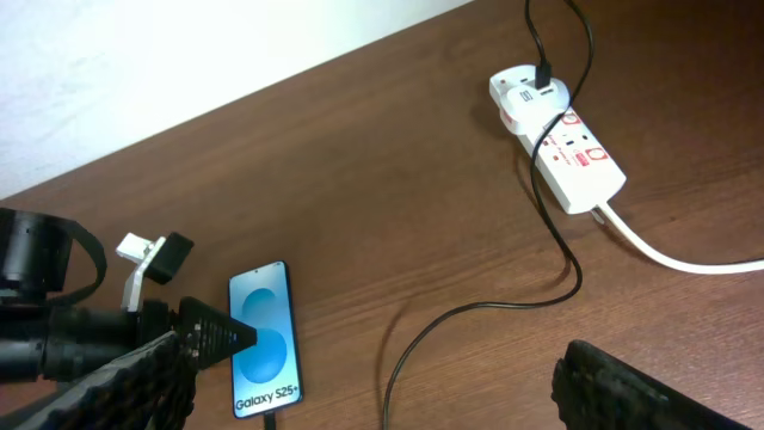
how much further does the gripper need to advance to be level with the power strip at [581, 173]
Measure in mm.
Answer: Around 313 millimetres to go.
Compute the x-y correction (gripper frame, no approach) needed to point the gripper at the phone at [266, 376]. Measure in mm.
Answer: The in-plane displacement from the gripper axis to the phone at [266, 376] amounts to 115 millimetres to the left and 243 millimetres down.
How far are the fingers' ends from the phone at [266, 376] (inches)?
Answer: Around 14 inches to the phone at [266, 376].
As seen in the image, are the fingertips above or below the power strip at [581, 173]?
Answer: The fingertips appear below the power strip at [581, 173] in the image.
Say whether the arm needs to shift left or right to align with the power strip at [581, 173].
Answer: Right, as far as I can tell.
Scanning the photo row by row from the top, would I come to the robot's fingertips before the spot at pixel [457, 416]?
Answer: Yes.
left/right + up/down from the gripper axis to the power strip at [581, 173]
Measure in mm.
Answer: Shift 210 millimetres to the right and 58 millimetres down.
